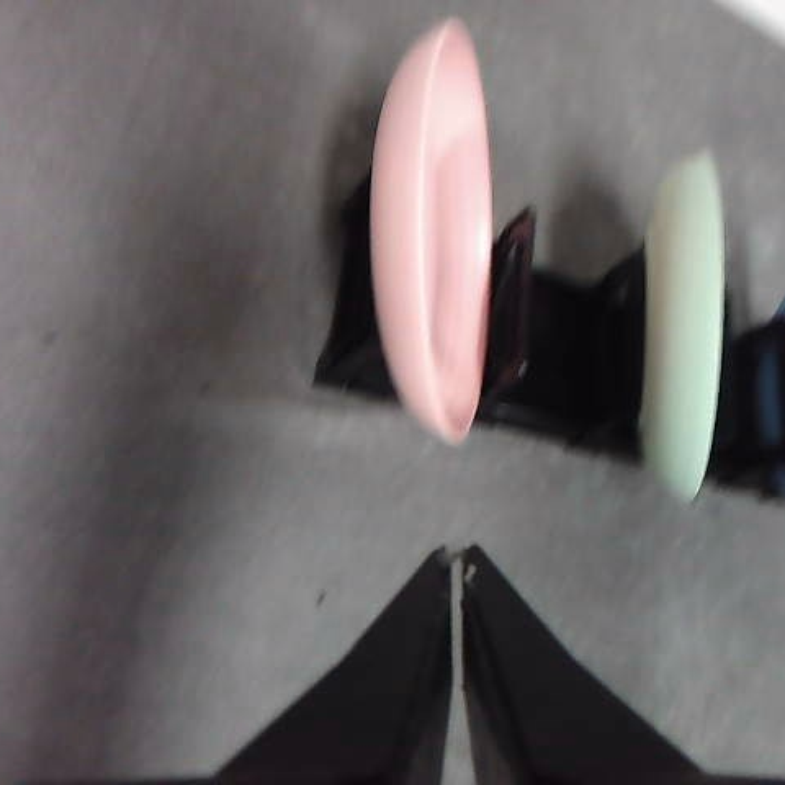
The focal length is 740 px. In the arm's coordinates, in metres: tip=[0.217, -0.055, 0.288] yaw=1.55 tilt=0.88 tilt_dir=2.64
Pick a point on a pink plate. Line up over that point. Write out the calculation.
Pink plate: at (453, 219)
Spot straight below the gripper: (178, 660)
Error right in the image ≈ 0.097 m
Error up in the image ≈ 0.220 m
Image right, in the arm's axes = (cos(yaw), sin(yaw)) = (cos(1.55), sin(1.55)) = (0.021, 1.000)
Image up, in the arm's axes = (-sin(yaw), cos(yaw)) = (-1.000, 0.021)
Move = error right × image right + error up × image up = 0.097 × (0.021, 1.000) + 0.220 × (-1.000, 0.021) = (-0.218, 0.102) m
New position = tip + move = (0.217, -0.055) + (-0.218, 0.102) = (-0.001, 0.047) m
Length of the move = √((-0.218)² + 0.102²) = 0.241 m
Lined up already (within 0.02 m)? 0.241 ≥ 0.02, so no
